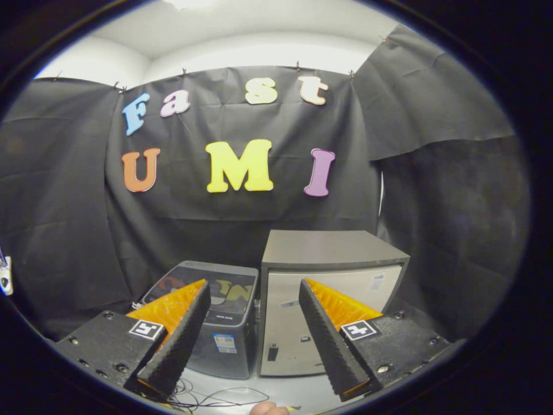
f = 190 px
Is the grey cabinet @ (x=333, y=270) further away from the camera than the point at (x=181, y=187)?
No
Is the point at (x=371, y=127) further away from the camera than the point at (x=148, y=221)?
No
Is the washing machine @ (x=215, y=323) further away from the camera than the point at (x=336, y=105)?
No
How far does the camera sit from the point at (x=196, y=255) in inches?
40.8
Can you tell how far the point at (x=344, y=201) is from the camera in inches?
39.0
